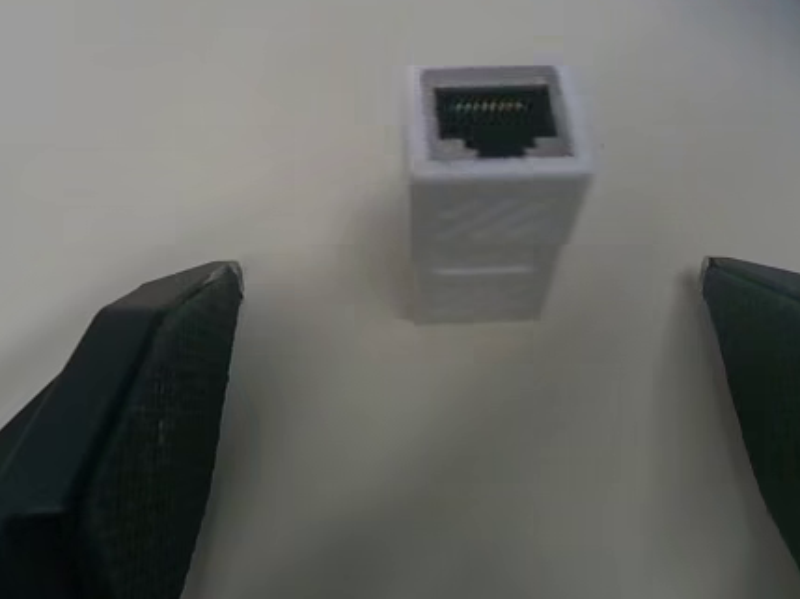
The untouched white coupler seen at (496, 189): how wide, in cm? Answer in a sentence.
The span of the untouched white coupler seen at (496, 189) from edge to edge is 2.0 centimeters.
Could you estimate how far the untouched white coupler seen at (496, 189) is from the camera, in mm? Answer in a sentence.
The range from the camera to the untouched white coupler seen at (496, 189) is 82 millimeters.
